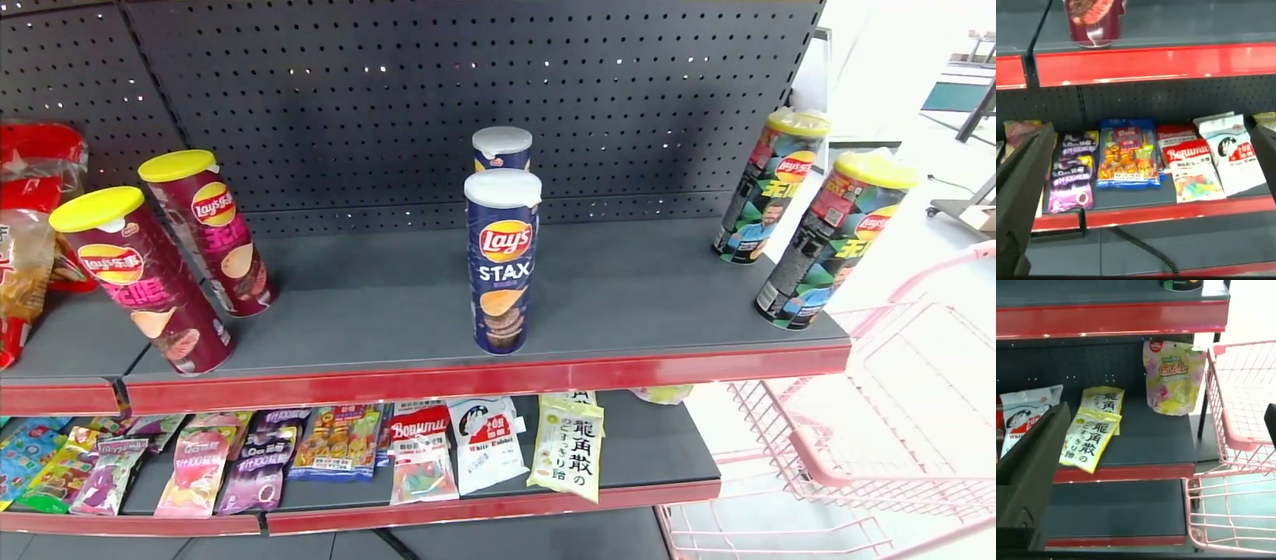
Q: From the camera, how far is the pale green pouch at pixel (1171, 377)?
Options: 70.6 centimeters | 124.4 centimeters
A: 70.6 centimeters
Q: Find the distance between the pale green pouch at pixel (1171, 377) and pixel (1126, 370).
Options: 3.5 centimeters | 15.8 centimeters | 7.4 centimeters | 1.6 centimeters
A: 15.8 centimeters
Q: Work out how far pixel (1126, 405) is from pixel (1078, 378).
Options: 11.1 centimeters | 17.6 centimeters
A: 17.6 centimeters
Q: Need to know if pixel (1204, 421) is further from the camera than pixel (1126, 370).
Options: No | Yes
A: Yes
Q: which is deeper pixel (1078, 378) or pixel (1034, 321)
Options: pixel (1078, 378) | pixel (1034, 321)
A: pixel (1078, 378)
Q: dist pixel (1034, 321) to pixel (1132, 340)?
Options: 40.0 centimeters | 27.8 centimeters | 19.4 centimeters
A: 40.0 centimeters
